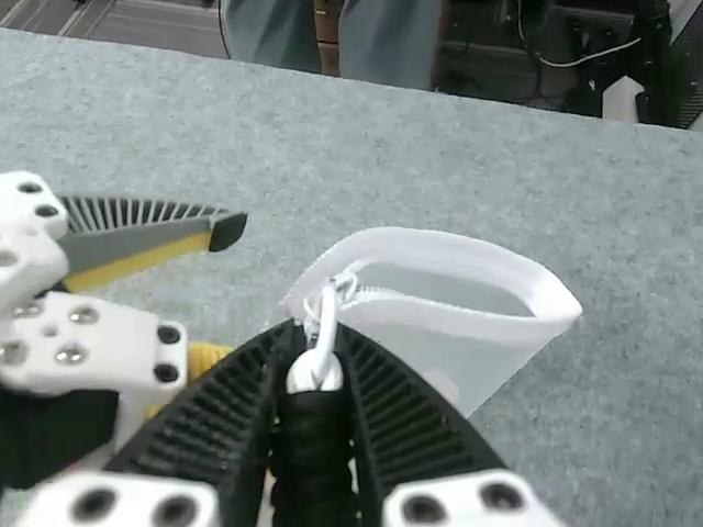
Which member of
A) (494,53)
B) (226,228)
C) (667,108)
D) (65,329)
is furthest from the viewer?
(494,53)

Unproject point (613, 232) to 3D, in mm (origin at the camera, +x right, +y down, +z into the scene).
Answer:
(208, -20, 390)

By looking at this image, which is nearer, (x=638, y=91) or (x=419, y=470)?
(x=419, y=470)

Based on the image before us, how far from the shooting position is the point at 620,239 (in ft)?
1.268

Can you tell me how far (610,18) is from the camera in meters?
1.379

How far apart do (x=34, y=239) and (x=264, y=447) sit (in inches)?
3.08

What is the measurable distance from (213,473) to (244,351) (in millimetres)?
37

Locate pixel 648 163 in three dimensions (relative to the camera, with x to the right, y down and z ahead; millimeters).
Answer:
(252, -80, 418)

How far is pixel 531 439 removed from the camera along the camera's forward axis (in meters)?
0.324

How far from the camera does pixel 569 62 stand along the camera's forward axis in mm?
1314

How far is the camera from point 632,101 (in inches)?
42.74

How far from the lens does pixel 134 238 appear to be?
0.154 m

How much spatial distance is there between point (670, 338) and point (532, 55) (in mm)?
1183

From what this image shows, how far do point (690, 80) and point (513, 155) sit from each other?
0.899 m

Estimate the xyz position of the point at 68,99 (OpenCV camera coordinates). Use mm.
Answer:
(-271, -156, 489)

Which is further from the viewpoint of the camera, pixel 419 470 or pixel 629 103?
pixel 629 103

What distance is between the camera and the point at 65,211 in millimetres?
141

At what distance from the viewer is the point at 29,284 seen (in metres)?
0.115

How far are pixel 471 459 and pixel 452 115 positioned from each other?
0.410 m

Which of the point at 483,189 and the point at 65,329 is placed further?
the point at 483,189

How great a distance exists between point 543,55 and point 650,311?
1172 mm

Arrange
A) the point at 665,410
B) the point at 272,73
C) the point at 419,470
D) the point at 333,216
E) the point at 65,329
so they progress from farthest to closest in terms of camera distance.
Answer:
the point at 272,73, the point at 333,216, the point at 665,410, the point at 65,329, the point at 419,470

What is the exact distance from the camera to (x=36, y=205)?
0.451ft
